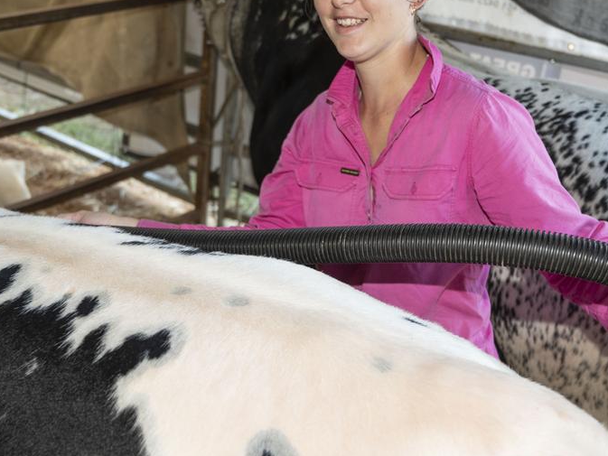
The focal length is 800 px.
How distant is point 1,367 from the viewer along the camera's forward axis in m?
1.00

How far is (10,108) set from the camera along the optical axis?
19.4 feet

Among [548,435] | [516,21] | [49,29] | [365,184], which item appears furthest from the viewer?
[49,29]

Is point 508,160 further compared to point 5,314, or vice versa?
point 508,160

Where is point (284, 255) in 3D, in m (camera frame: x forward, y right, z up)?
(1.33, -0.03, -0.04)

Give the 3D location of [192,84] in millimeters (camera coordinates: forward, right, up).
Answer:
(4001, -549, 712)

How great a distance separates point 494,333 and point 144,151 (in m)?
3.09

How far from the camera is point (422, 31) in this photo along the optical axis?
3.17 metres

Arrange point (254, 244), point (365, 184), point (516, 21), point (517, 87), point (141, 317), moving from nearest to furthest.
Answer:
point (141, 317)
point (254, 244)
point (365, 184)
point (517, 87)
point (516, 21)

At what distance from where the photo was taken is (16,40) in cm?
422

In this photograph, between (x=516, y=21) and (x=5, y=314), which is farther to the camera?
(x=516, y=21)

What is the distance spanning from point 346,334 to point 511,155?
667 millimetres

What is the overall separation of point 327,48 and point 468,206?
173 cm

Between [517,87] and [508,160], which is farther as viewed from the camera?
[517,87]

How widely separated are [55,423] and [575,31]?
2.72 m

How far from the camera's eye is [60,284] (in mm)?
1039

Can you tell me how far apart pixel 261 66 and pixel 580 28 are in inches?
52.1

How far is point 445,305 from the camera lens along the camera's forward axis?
162 cm

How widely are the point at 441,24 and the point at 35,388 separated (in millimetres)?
2838

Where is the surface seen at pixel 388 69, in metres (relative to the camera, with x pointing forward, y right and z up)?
(1.57, 0.16, 0.31)

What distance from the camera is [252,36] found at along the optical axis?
3.57 metres

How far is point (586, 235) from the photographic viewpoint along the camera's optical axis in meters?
1.34

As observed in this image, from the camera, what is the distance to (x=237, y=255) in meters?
1.09
